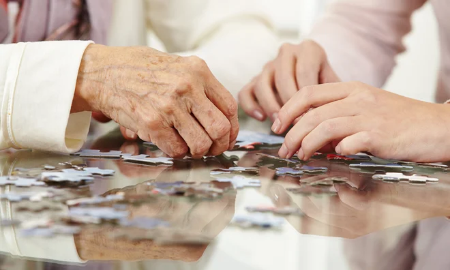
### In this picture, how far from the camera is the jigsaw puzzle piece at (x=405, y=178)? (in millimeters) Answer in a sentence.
The jigsaw puzzle piece at (x=405, y=178) has a depth from the camera of 479 mm.

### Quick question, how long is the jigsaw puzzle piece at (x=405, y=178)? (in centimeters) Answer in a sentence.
The longest measurement of the jigsaw puzzle piece at (x=405, y=178) is around 4.4 cm.

